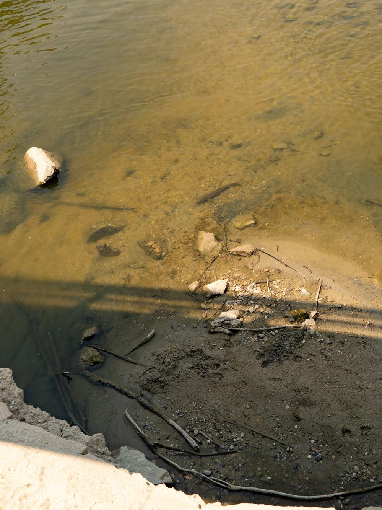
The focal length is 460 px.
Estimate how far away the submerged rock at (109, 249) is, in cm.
685.2
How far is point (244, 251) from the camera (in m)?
6.371
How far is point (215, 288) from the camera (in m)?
5.906
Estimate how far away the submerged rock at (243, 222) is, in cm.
689.5
